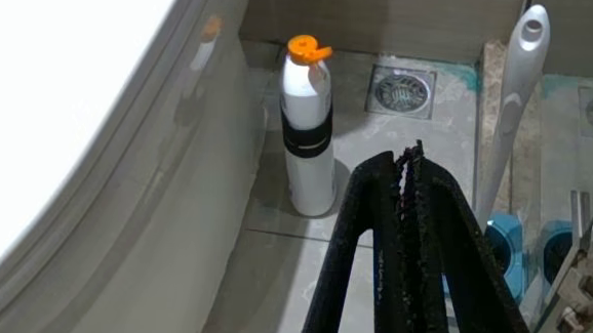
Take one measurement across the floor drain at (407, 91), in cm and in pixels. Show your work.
Real size: about 9.1 cm
Edge pixels: (369, 87), (431, 95)
Apparent size = sqrt((431 - 369)^2 + (95 - 87)^2) = 63 px
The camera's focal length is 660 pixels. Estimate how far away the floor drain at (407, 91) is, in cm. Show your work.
Depth = focal length * real size / apparent size = 660 * 9.1 / 63 = 95.3 cm
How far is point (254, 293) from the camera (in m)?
0.772
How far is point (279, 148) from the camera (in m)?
0.899
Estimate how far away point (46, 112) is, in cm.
38.5
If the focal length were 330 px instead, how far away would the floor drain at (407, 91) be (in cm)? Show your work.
Depth = focal length * real size / apparent size = 330 * 9.1 / 63 = 47.7 cm
